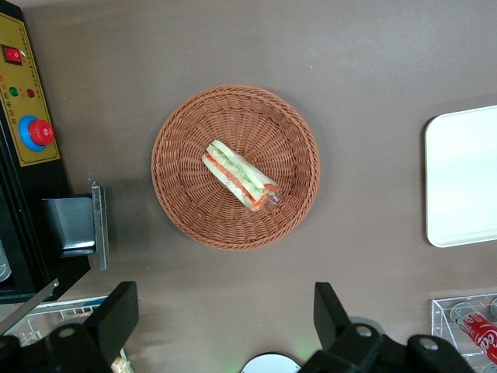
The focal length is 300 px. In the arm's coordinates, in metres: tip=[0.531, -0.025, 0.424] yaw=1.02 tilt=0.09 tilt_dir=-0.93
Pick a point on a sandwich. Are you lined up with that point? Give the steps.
Sandwich: pixel (241, 176)
Where the gripper would land: (248, 173)
Gap right in the image ≈ -0.010 m
Gap up in the image ≈ -0.004 m
Image right, in the arm's axes = (cos(yaw), sin(yaw)) = (cos(1.02), sin(1.02)) = (0.523, 0.852)
Image up, in the arm's axes = (-sin(yaw), cos(yaw)) = (-0.852, 0.523)
Move = gap right * image right + gap up * image up = -0.010 * (0.523, 0.852) + (-0.004) * (-0.852, 0.523) = (-0.002, -0.011) m
New position = tip + move = (0.531, -0.025) + (-0.002, -0.011) = (0.529, -0.036) m
Distance to move = sqrt((-0.002)^2 + (-0.011)^2) = 0.011 m
Lined up (within 0.02 m)? 0.011 < 0.02, so yes
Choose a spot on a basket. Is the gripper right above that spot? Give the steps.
Basket: pixel (185, 210)
Where the gripper would land: (248, 173)
Gap right in the image ≈ -0.121 m
Gap up in the image ≈ -0.084 m
Image right, in the arm's axes = (cos(yaw), sin(yaw)) = (cos(1.02), sin(1.02)) = (0.523, 0.852)
Image up, in the arm's axes = (-sin(yaw), cos(yaw)) = (-0.852, 0.523)
Move = gap right * image right + gap up * image up = -0.121 * (0.523, 0.852) + (-0.084) * (-0.852, 0.523) = (0.008, -0.147) m
New position = tip + move = (0.531, -0.025) + (0.008, -0.147) = (0.539, -0.172) m
Distance to move = sqrt(0.008^2 + (-0.147)^2) = 0.147 m
Lined up (within 0.02 m)? 0.147 >= 0.02, so no
